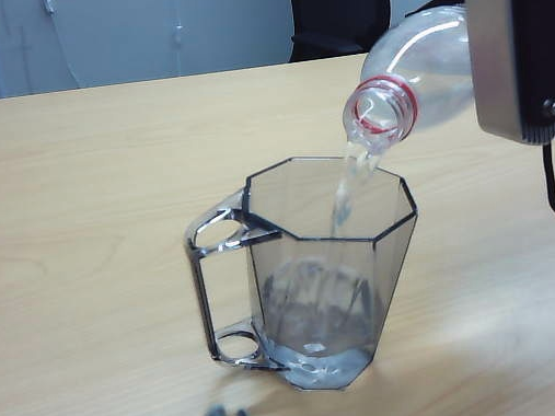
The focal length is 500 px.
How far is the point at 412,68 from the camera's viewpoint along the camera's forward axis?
0.23 metres

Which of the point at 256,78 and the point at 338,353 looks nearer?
the point at 338,353

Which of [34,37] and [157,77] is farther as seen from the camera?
[157,77]

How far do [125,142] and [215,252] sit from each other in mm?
354

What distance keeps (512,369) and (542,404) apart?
2.4 cm

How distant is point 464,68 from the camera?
23.2 cm

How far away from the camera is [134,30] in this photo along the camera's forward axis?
1.77 metres

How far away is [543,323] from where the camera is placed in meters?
0.30

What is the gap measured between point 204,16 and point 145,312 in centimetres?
172.2

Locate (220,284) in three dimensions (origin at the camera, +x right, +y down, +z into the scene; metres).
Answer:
(-0.038, 0.051, 0.332)

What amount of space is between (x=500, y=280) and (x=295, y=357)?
17.1 cm

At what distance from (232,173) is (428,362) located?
26.0cm

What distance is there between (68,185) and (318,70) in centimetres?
43.0

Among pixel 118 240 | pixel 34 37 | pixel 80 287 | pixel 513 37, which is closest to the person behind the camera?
pixel 513 37

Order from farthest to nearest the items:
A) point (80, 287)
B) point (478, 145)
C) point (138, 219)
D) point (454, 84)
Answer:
point (478, 145) > point (138, 219) > point (80, 287) > point (454, 84)

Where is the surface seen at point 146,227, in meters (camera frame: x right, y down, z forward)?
(-0.103, 0.015, 0.390)

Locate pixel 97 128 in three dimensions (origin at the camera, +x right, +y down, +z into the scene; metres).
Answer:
(-0.199, -0.088, 0.557)

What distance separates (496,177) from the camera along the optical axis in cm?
46.3

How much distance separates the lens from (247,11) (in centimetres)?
190.4

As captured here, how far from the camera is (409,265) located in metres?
0.35

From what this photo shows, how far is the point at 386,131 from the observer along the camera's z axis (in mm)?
231

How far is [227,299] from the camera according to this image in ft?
1.05
